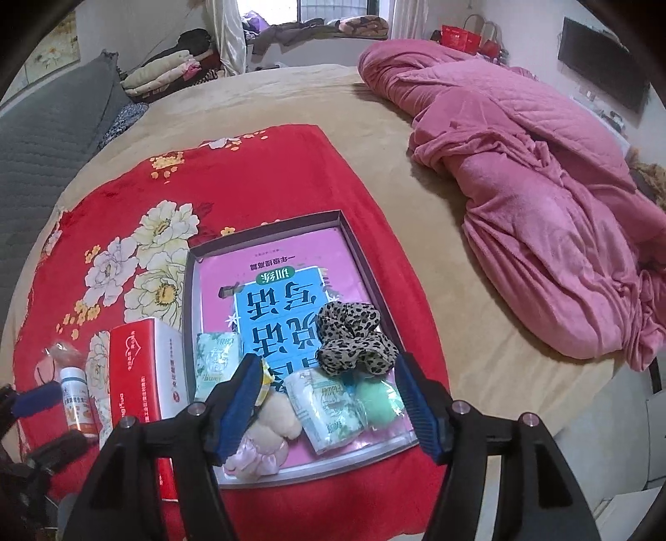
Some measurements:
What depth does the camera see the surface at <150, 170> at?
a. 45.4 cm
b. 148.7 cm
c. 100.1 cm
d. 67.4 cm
a
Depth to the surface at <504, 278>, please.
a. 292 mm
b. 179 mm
a
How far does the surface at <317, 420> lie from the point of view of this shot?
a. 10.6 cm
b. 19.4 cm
b
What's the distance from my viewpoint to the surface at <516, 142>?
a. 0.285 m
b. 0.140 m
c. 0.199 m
a
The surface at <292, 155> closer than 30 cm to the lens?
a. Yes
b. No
b
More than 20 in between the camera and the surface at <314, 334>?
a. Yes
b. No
b
